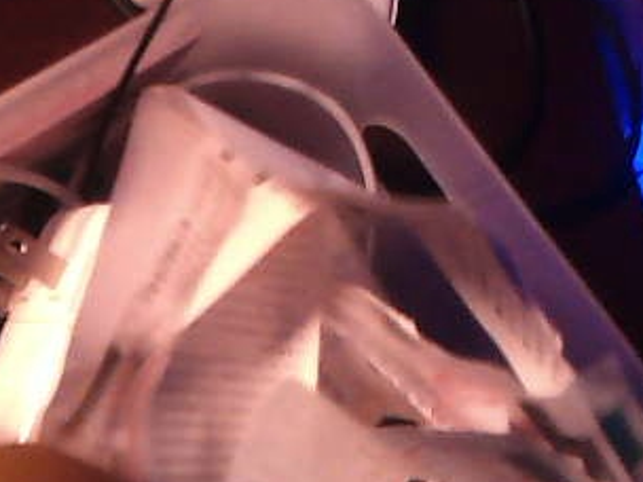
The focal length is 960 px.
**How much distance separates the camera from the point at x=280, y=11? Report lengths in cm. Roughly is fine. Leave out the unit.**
21

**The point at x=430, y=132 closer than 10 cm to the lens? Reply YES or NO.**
NO

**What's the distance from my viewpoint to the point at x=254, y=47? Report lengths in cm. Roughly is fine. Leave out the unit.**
22

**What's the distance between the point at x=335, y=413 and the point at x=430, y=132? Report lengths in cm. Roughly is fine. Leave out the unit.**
7

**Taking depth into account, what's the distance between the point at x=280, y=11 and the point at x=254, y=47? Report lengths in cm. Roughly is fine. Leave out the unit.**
1

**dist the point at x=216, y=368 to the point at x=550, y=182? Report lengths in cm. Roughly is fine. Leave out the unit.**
19

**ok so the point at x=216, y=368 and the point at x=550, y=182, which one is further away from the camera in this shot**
point at x=550, y=182

